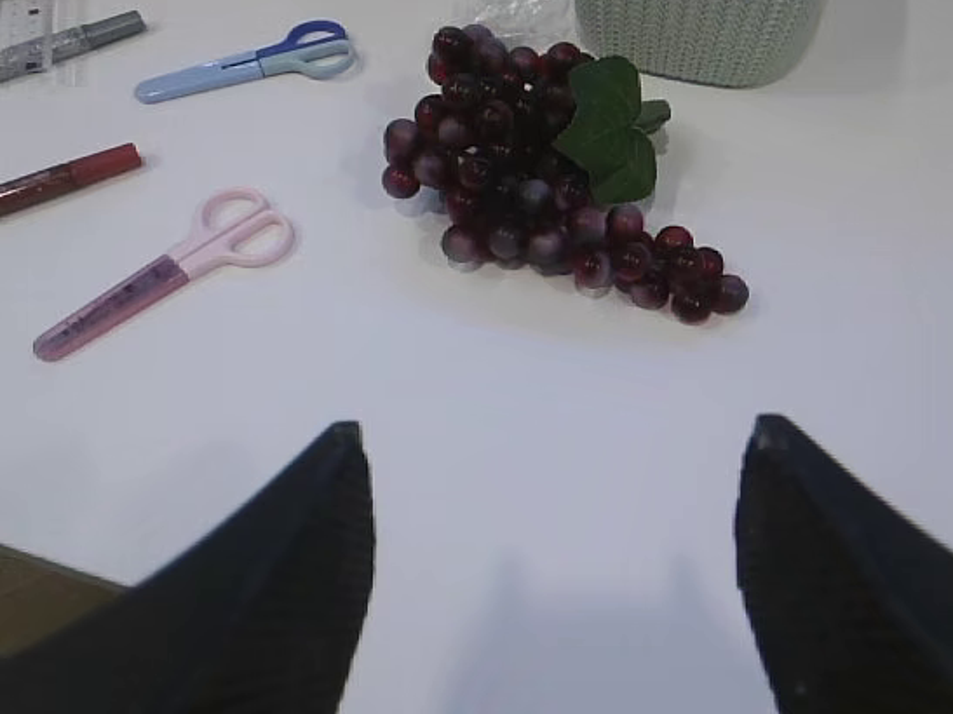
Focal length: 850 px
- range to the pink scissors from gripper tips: 0.338 m
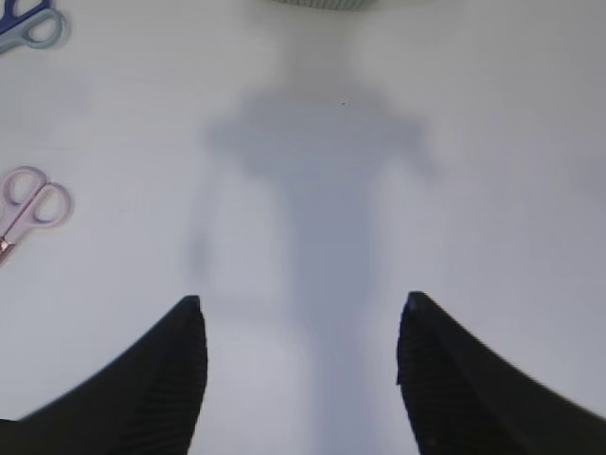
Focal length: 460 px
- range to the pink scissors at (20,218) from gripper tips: 0.316 m
